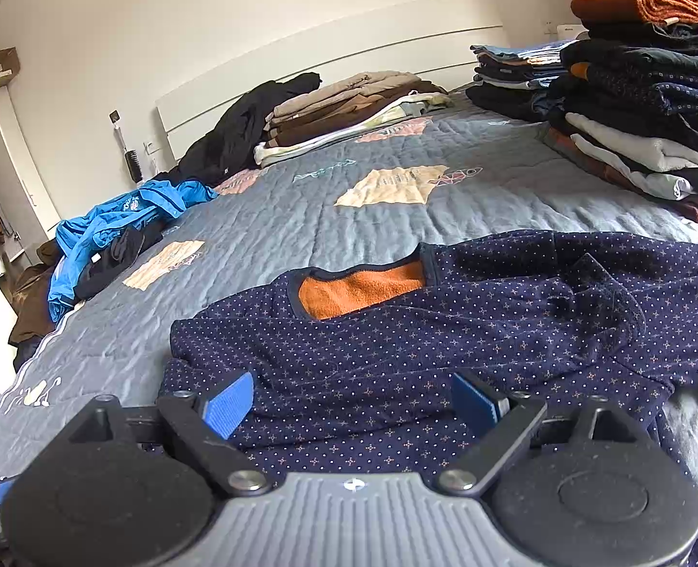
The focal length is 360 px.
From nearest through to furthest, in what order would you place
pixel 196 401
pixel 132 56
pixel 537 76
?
pixel 196 401 < pixel 537 76 < pixel 132 56

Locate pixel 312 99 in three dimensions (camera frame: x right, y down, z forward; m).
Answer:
(-0.126, -0.631, 1.109)

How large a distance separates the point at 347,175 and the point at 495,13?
1.276 meters

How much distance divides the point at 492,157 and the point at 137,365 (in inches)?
26.34

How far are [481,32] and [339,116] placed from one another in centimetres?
86.1

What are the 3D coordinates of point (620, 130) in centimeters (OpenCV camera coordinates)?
(39.2, -22.4, 37.3)

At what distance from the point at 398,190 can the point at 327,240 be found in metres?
0.178

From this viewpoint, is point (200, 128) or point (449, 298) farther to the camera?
point (200, 128)

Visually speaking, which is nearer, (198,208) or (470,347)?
(470,347)

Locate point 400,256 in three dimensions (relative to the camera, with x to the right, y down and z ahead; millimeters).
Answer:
(61, -32, 420)

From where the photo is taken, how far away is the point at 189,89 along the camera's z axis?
55.39 inches

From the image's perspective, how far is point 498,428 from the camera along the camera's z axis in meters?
0.073

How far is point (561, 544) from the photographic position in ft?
0.119

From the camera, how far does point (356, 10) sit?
1256 mm

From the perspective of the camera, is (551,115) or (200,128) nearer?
(551,115)

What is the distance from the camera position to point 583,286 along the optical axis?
0.806ft

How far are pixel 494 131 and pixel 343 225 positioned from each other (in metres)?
0.493

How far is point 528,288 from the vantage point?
0.886 feet

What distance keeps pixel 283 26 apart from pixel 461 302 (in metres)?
1.606

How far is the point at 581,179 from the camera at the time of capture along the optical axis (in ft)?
1.414

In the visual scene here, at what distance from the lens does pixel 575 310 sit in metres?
0.236

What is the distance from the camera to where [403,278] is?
0.370 metres

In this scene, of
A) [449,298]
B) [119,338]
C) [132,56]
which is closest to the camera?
[449,298]
